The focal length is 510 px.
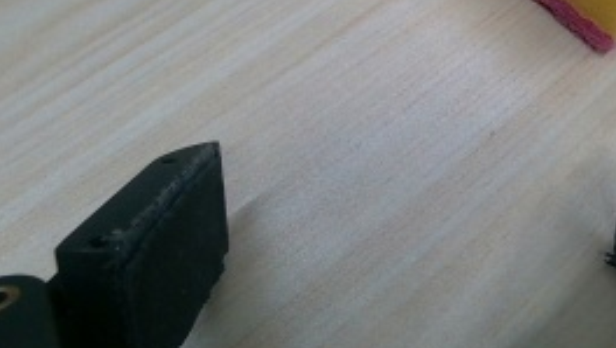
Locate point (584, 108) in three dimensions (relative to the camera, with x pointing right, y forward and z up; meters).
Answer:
(0.066, 0.112, 0.015)

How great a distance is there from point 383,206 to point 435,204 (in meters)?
0.01

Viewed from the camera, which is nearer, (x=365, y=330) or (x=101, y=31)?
(x=365, y=330)

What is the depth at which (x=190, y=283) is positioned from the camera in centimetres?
8.0

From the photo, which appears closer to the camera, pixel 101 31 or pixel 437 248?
pixel 437 248

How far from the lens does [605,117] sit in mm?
110

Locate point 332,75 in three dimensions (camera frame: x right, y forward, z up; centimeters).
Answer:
(0.6, 12.4, 2.4)

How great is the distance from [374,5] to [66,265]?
0.325 ft

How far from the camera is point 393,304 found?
3.95 inches

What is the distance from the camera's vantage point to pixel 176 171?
0.08 meters

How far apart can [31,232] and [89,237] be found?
0.200 feet

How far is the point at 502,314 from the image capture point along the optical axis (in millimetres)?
97

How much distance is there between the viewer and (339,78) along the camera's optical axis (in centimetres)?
12.3

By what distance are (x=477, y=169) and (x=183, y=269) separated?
66 millimetres

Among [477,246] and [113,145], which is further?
[113,145]

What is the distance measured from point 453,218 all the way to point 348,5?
64mm

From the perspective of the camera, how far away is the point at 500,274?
0.327 feet

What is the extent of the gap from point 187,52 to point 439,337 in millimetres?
91

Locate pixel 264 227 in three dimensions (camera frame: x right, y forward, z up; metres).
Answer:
(-0.009, 0.110, -0.011)

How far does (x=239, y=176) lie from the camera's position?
116 millimetres

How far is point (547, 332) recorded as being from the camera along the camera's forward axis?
9.4 cm
